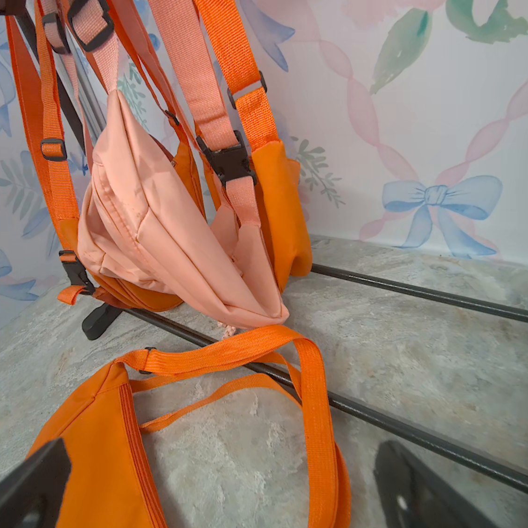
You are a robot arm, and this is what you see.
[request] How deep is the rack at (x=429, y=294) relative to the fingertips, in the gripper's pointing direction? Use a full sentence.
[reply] The remaining forward travel before the fingers are even with the rack at (x=429, y=294) is 30.1 cm.
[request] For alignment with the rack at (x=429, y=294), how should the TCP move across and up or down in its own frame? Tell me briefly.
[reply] Move the gripper 26.4 cm right and 11.2 cm down.
